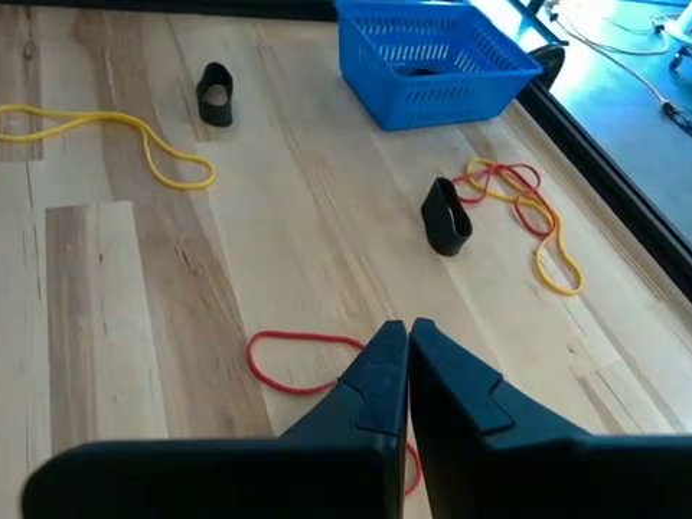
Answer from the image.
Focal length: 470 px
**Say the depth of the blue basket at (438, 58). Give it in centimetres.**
About 45.9 centimetres

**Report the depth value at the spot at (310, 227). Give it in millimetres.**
About 300 millimetres

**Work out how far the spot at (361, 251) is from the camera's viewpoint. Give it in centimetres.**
About 29.7 centimetres

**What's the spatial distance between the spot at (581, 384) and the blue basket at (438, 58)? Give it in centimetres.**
About 33.5 centimetres

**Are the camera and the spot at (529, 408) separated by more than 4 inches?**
No

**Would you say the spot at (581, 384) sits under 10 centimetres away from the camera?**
No

